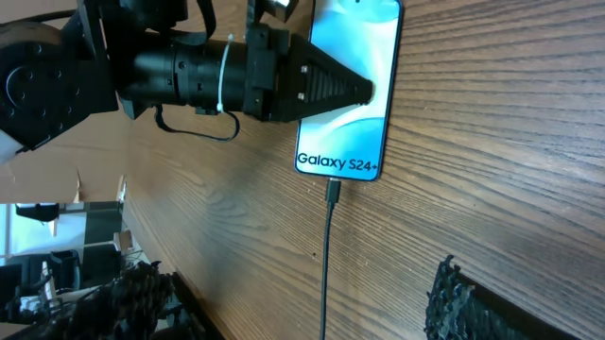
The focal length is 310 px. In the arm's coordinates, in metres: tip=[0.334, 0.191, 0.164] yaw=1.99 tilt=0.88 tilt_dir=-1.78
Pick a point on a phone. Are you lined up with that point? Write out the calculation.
Phone: at (355, 29)
Going straight down, the gripper lands at: (471, 225)
Error right in the image ≈ -0.088 m
Error up in the image ≈ 0.169 m
Image right, in the arm's axes = (cos(yaw), sin(yaw)) = (cos(1.99), sin(1.99)) = (-0.407, 0.913)
Image up, in the arm's axes = (-sin(yaw), cos(yaw)) = (-0.913, -0.407)
Move = error right × image right + error up × image up = -0.088 × (-0.407, 0.913) + 0.169 × (-0.913, -0.407) = (-0.118, -0.149) m
Goal = tip + move = (0.334, 0.191) + (-0.118, -0.149) = (0.216, 0.042) m
Distance to move = √((-0.118)² + (-0.149)²) = 0.190 m
Lined up (within 0.02 m)? 0.190 ≥ 0.02, so no
